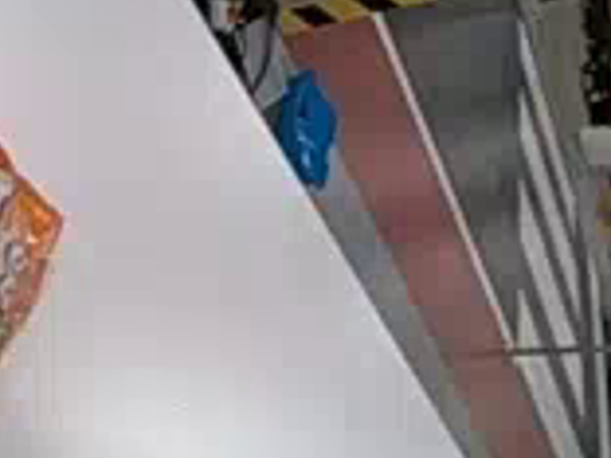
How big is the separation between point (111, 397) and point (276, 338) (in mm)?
214

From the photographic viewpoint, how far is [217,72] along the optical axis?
616mm

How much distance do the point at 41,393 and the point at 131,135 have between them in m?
0.17

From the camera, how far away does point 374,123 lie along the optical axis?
351.2 centimetres

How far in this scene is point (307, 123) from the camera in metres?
2.44

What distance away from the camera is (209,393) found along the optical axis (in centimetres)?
55.9

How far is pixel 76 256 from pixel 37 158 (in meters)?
0.06

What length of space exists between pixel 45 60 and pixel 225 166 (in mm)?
202

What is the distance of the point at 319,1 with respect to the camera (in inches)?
92.99

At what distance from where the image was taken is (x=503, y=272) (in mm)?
4760

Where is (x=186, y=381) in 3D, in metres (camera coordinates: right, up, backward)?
(-0.076, -0.095, -0.536)

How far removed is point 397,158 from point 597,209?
5987mm

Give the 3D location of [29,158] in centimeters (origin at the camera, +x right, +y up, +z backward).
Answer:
(-13.9, 3.5, -41.4)

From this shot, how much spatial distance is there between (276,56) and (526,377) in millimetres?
3072

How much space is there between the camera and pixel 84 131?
0.46 metres

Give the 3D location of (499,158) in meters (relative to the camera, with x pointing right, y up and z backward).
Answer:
(1.078, 0.411, -5.012)

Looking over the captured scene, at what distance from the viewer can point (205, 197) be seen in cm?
58.1

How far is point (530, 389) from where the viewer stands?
4.85 meters
